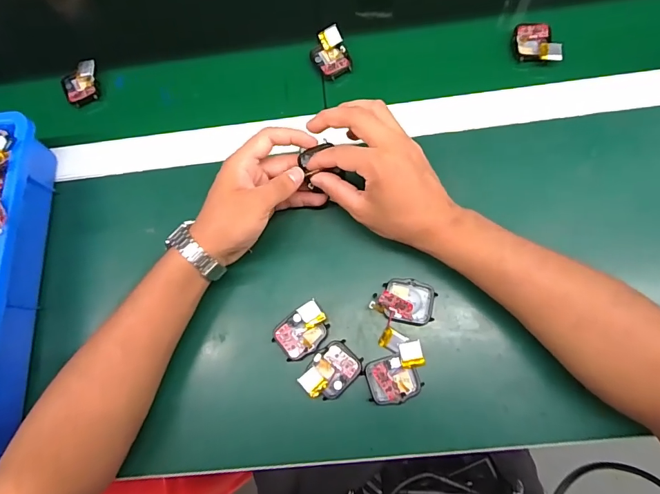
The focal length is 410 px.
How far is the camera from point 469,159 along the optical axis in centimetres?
40.0

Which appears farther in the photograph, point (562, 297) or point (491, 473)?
point (491, 473)

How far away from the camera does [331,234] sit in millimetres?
399

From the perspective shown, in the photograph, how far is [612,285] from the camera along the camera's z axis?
1.021ft

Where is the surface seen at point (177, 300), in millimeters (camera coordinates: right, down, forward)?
(-129, 45, 343)

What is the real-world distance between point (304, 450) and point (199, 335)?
13.9 centimetres

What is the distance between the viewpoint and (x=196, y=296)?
35.7 centimetres

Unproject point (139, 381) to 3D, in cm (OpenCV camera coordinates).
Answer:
(-15.7, 11.1, 33.6)

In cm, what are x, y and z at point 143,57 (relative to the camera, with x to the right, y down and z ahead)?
(-55.8, -56.6, 121.1)

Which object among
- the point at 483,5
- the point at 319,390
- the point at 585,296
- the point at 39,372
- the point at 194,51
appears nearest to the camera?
the point at 585,296

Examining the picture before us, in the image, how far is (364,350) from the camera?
1.210 ft

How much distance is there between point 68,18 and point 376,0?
2.646 feet

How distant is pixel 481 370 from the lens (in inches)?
14.07

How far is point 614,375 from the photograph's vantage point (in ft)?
0.970

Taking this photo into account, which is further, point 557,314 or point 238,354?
point 238,354

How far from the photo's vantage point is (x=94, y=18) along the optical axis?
3.620 ft

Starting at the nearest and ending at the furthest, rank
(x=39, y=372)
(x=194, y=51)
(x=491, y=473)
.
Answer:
1. (x=39, y=372)
2. (x=491, y=473)
3. (x=194, y=51)

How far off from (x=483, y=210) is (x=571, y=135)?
121 millimetres

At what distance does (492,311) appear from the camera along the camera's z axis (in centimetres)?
36.6

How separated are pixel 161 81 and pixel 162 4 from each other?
852 mm

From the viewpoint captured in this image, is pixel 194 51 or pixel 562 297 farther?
pixel 194 51

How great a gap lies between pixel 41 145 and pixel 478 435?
0.503 m

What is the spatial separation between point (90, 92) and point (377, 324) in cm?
41.0
